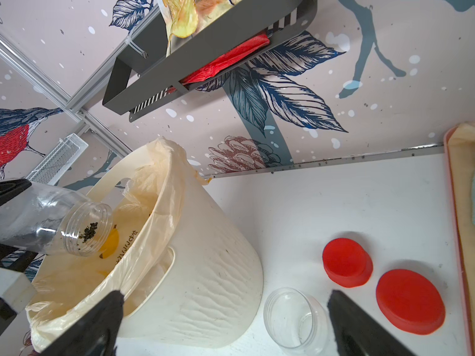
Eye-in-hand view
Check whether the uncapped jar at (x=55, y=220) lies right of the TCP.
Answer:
no
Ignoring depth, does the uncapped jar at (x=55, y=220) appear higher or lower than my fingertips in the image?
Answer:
higher
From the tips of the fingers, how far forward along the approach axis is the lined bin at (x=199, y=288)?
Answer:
4.9 in
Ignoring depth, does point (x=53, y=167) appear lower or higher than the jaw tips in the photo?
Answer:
higher
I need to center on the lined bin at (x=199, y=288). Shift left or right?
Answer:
left
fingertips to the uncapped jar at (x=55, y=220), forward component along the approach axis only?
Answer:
4.9 in
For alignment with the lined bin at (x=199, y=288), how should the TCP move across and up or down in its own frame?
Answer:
1.3 in to the left, 5.9 in down
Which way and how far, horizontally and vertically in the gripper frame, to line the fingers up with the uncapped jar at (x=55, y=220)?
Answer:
7.4 in to the left, 2.0 in down
